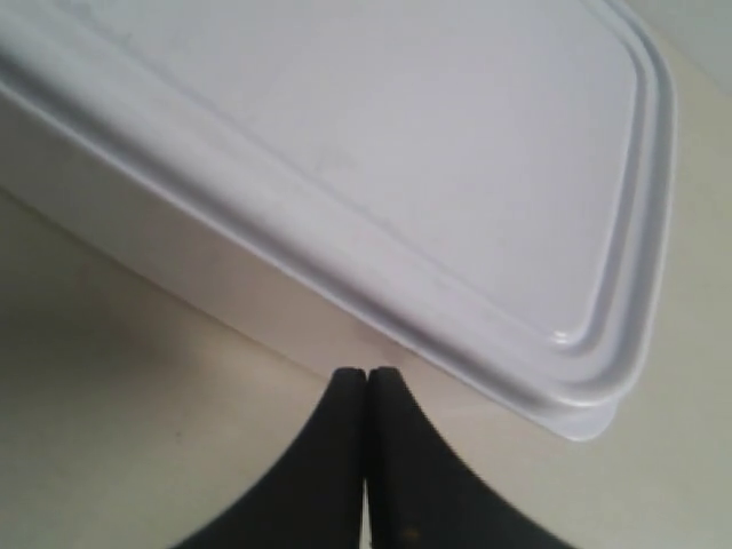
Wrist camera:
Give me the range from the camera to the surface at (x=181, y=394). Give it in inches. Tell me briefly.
The distance between the lens and the surface at (x=181, y=394) is 5.5 in.
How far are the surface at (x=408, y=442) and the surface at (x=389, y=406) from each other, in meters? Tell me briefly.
The 3D distance between the surface at (x=408, y=442) and the surface at (x=389, y=406) comes to 0.012 m.
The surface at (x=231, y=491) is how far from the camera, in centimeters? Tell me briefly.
The surface at (x=231, y=491) has a depth from the camera of 13.9 cm.
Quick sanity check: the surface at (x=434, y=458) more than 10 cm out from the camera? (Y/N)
N
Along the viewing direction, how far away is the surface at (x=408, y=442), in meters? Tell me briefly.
Looking through the camera, the surface at (x=408, y=442) is about 0.086 m away.
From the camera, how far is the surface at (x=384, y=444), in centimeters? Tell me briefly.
Seen from the camera, the surface at (x=384, y=444) lies at a depth of 8.6 cm.
